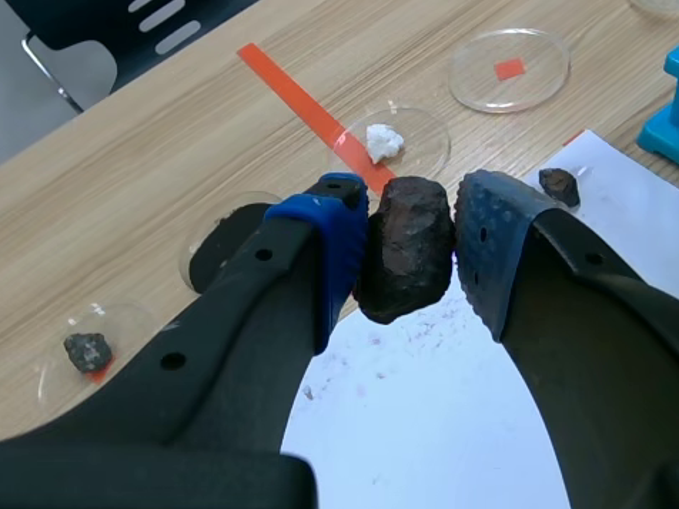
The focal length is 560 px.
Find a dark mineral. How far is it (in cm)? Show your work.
Location: (405, 274)
Endpoints: (394, 320), (425, 179)
Size in pixels = √((425 - 394)² + (320 - 179)²) = 144 px
True size ≈ 3.7 cm
Depth = focal length · true size / size in pixels = 560 · 3.7 / 144 = 14.4 cm
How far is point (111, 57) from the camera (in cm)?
116.6
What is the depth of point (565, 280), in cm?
9.9
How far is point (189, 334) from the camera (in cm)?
8.0
